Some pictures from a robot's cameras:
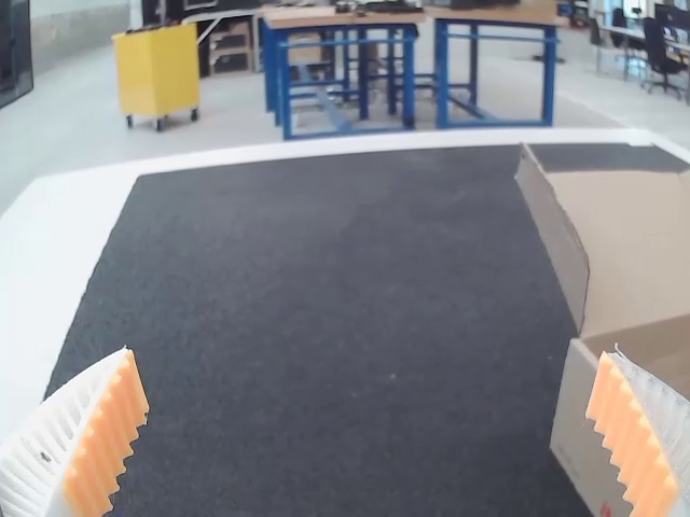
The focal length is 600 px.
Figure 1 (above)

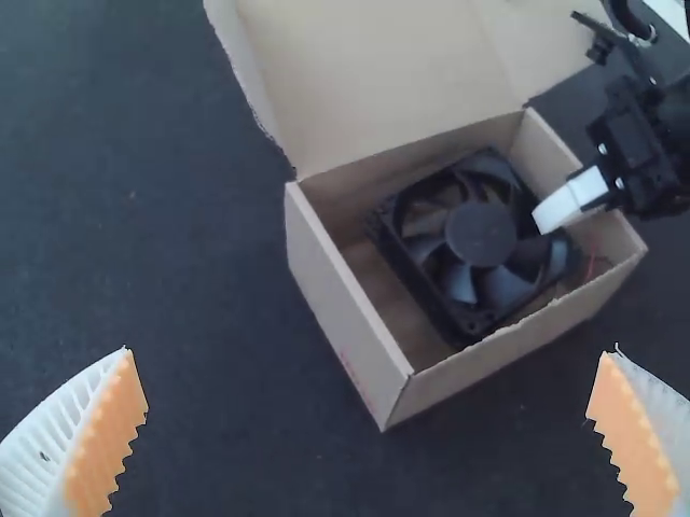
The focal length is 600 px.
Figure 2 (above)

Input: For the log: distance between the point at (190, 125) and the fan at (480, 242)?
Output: 264 mm
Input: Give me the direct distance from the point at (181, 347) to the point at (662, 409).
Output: 310 mm
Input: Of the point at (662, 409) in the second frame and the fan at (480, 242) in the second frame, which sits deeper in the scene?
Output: the fan at (480, 242) in the second frame
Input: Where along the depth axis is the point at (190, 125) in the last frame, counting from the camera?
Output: 452 mm
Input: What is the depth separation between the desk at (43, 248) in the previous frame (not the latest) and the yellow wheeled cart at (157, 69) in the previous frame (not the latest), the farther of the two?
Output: 3769 mm
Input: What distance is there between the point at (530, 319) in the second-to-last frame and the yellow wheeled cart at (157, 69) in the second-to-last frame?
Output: 4711 mm
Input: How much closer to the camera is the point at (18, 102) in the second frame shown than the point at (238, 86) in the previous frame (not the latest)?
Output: 5945 mm
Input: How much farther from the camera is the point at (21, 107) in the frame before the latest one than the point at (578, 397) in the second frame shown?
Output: 6404 mm
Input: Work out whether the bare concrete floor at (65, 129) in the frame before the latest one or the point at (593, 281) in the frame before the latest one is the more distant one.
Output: the bare concrete floor at (65, 129) in the frame before the latest one
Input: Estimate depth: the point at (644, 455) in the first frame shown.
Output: 96 mm
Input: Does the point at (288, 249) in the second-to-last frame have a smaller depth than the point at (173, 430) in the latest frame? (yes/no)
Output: no
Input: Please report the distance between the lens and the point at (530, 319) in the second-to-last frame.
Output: 523 mm
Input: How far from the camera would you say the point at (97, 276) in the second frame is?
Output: 371 mm
